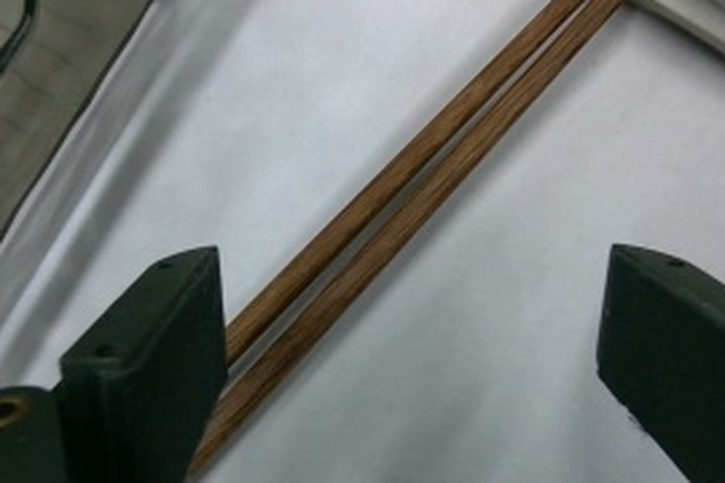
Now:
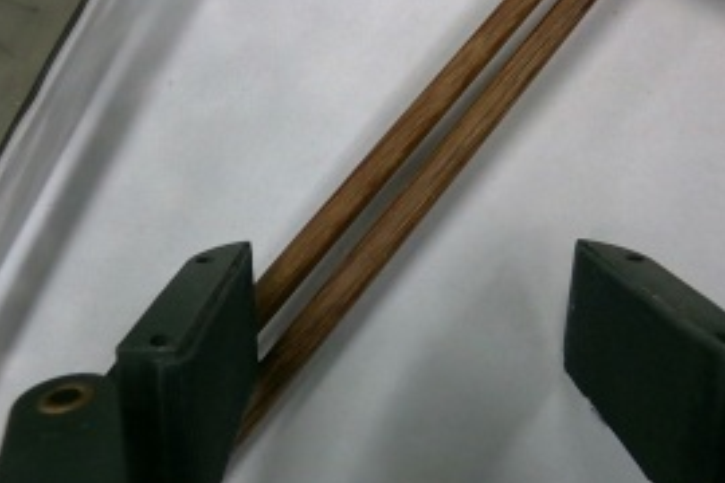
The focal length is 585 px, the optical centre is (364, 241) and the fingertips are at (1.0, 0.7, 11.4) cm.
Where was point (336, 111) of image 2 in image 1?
[351, 133]
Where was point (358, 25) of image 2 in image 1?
[373, 59]
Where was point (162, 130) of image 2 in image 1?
[198, 138]
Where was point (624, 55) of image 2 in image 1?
[599, 100]
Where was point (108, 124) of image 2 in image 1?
[151, 131]
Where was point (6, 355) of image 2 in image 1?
[50, 327]
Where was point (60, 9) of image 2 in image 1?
[115, 28]
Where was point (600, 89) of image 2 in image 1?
[577, 128]
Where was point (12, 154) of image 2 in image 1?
[66, 151]
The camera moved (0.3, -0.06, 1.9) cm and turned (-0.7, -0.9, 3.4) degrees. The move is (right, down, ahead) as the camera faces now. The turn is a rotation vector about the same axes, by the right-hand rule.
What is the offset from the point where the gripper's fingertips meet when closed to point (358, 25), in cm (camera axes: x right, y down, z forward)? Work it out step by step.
Match in image 1: (373, 59)
Lens distortion: small
Corrected for the turn = (373, 59) rotated by (0.7, 0.9, -3.4) degrees = (371, 51)
Disparity in y = 51 − 25 = 26 px
Pixels from centre = 51 − 241 = -190 px
Depth = (focal length × move down − pixels from centre × move ahead) / disparity = (585 × (-0.06) − (-190) × 1.9) / 26 = (-35.1 − (-361)) / 26 = 325.9 / 26 = 12.5 cm
Right of the camera = (x − centre x) × depth / focal length = (358 − 364) × 12.5 / 585 = -0.1 cm
Down from the camera = (y − centre y) × depth / focal length = (25 − 241) × 12.5 / 585 = -4.6 cm
Offset = (right, down, depth) − fingertips = (-0.1, -4.6, 12.5) − (1.0, 0.7, 11.4) = (-1.1, -5.3, 1.1) cm
Between the fingers? no
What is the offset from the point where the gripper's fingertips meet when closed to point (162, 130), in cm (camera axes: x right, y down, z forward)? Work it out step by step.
Match in image 1: (198, 138)
Lens distortion: small
Corrected for the turn = (198, 138) rotated by (0.7, 0.9, -3.4) degrees = (202, 141)
Disparity in x = 202 − 162 = 40 px
Pixels from centre = 202 − 364 = -162 px
Depth = (focal length × move right − pixels from centre × move ahead) / disparity = (585 × 0.3 − (-162) × 1.9) / 40 = (175.5 − (-307.8)) / 40 = 483.3 / 40 = 12.1 cm
Right of the camera = (x − centre x) × depth / focal length = (162 − 364) × 12.1 / 585 = -4.2 cm
Down from the camera = (y − centre y) × depth / focal length = (130 − 241) × 12.1 / 585 = -2.3 cm
Offset = (right, down, depth) − fingertips = (-4.2, -2.3, 12.1) − (1.0, 0.7, 11.4) = (-5.2, -3.0, 0.7) cm
Between the fingers? no
